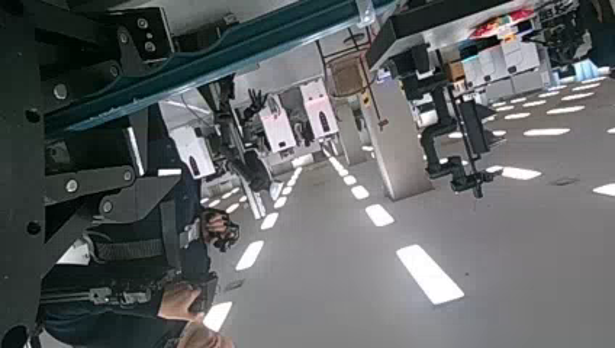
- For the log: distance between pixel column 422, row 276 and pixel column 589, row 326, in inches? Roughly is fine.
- Around 53 in.
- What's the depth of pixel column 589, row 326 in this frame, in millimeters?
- 2010 mm or so.
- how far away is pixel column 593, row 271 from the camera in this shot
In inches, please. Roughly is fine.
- Close to 96 in.
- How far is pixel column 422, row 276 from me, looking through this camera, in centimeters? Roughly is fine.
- Maybe 318 cm.
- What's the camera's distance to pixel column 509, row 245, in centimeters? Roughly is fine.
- That's 314 cm.
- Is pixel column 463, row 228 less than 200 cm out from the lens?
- No
